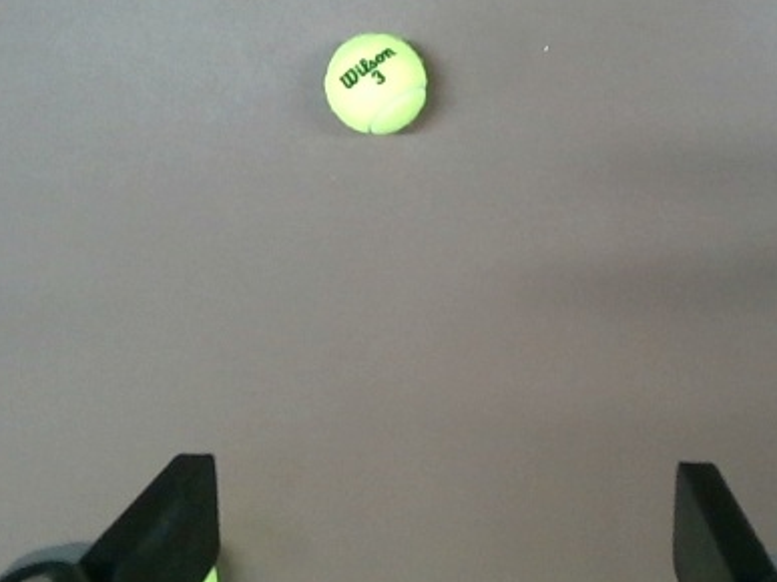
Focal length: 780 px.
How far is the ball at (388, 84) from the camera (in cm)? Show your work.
True size ≈ 6.7 cm
Opposite edges: (326, 84), (426, 84)
Apparent size = 426 - 326 = 100 px
Distance from the camera = focal length × true size / apparent size = 780 × 6.7 / 100 = 52.3 cm
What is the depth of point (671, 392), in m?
0.61
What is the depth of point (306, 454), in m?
0.62
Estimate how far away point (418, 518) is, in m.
0.63
